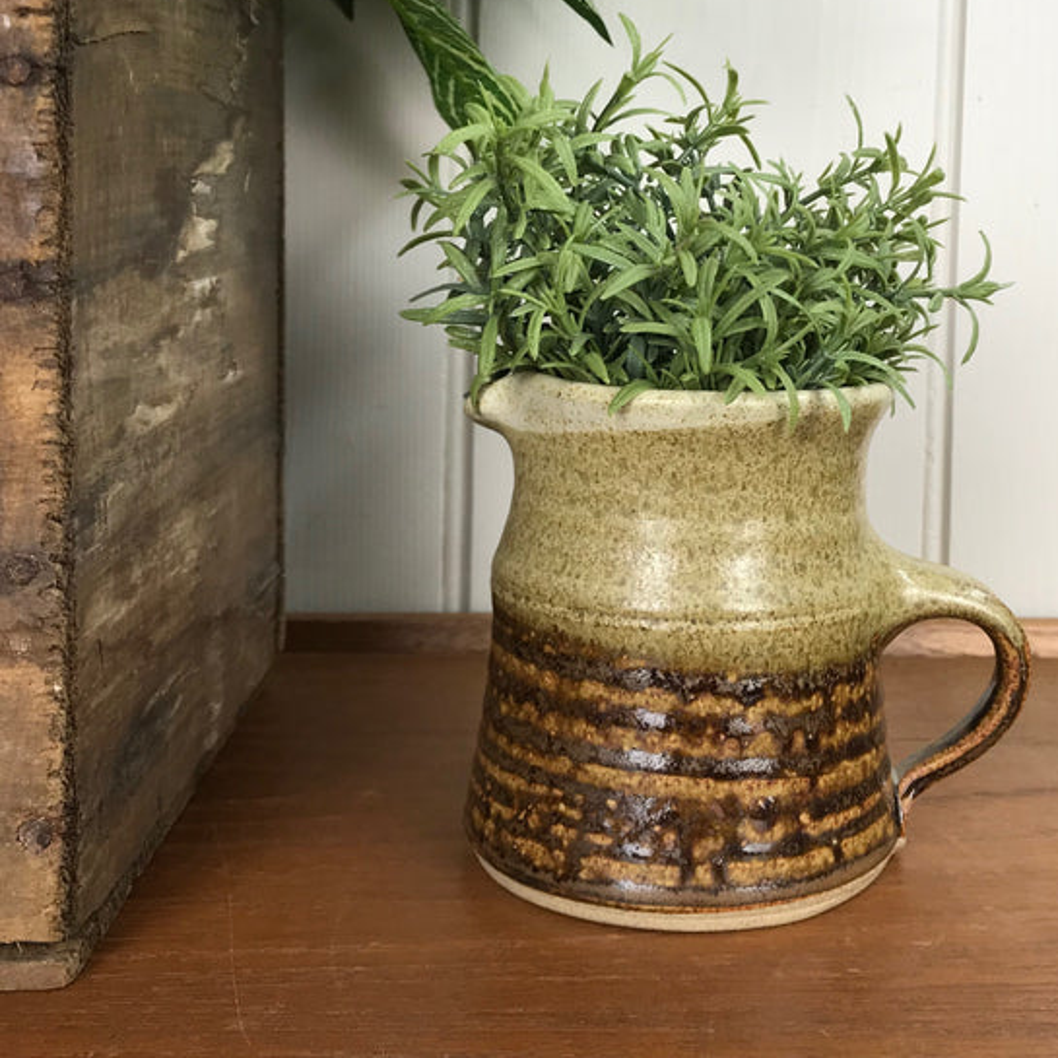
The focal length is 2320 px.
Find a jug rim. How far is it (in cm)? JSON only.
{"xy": [653, 404], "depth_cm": 49.3}
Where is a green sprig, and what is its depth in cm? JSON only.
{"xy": [678, 243], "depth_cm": 49.2}
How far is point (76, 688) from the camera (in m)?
0.464
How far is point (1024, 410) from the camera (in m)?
0.723
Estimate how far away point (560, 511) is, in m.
0.510
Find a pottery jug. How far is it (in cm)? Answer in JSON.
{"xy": [703, 659], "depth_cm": 49.7}
